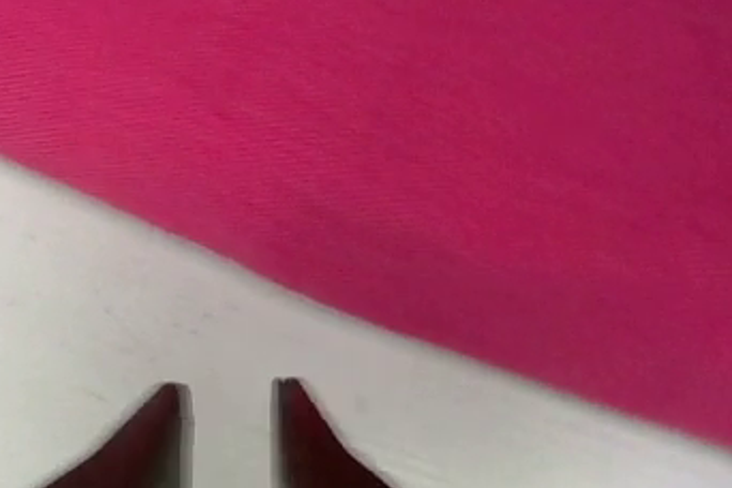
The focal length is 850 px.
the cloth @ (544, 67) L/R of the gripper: right
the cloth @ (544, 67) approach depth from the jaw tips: 9.3 cm
